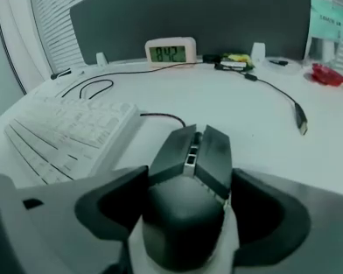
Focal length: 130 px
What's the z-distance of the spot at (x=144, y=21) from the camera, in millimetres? Its depth is about 283 millimetres.
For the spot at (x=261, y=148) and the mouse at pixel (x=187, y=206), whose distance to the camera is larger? Looks like the spot at (x=261, y=148).
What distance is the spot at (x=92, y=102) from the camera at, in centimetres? Estimated at 17.3 centimetres.
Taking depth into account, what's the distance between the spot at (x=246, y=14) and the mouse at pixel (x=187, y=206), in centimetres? My estimate is 40.0 centimetres.
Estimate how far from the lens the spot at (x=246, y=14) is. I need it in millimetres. 201 millimetres from the camera.
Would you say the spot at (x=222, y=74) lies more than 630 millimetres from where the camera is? No
